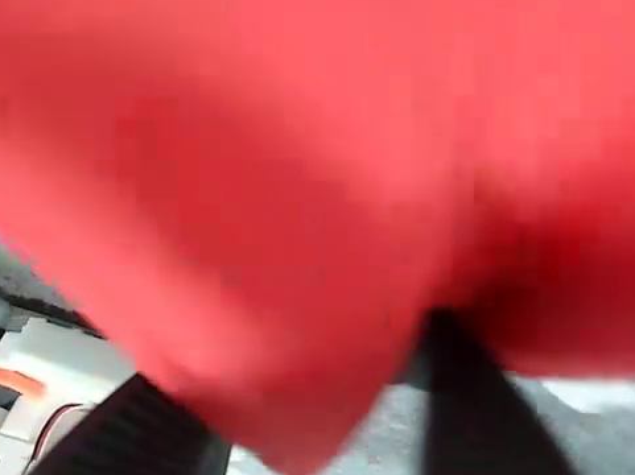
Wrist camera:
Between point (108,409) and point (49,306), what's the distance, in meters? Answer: 0.134 m
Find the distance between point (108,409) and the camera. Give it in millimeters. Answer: 94 mm
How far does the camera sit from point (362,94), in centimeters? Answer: 8.4 cm
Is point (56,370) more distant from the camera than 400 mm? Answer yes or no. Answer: no
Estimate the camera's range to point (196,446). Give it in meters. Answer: 0.093 m
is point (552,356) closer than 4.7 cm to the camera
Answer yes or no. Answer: no
